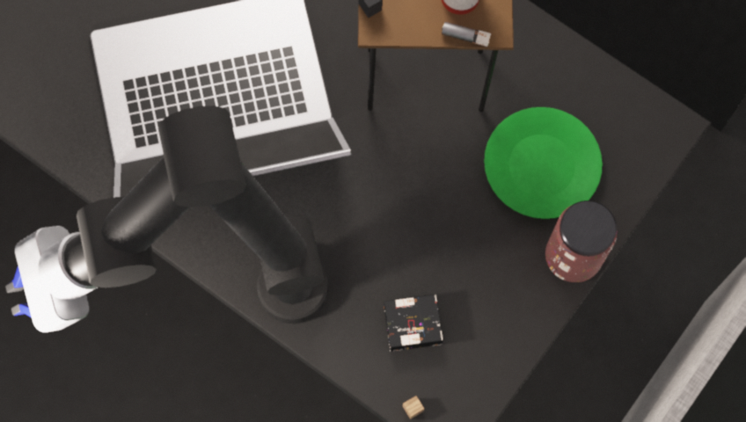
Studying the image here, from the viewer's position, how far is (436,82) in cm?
239.9

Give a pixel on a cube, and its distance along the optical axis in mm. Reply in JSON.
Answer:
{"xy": [413, 407], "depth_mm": 2226}

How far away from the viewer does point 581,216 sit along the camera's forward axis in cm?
218.4

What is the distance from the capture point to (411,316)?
225.8 cm

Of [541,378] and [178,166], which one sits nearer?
[178,166]

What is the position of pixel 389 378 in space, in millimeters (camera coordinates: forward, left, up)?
(2260, -23, -242)

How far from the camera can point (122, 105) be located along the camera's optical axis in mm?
2364

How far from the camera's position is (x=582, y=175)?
7.703 feet

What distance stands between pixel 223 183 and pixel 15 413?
148.3 centimetres

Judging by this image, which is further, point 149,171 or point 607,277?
point 607,277

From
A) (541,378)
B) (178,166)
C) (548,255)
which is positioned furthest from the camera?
(541,378)

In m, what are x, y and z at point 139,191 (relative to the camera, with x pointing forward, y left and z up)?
(1.727, 0.258, 0.022)

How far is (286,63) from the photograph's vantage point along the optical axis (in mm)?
2389

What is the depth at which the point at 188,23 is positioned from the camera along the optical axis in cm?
240.6

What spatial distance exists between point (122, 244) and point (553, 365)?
4.624 feet

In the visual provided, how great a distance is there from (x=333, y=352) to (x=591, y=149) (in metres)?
0.494

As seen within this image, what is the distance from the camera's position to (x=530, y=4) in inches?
96.08

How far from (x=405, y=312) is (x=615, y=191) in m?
0.374

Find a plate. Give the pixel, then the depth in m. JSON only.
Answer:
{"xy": [542, 162], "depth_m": 2.359}
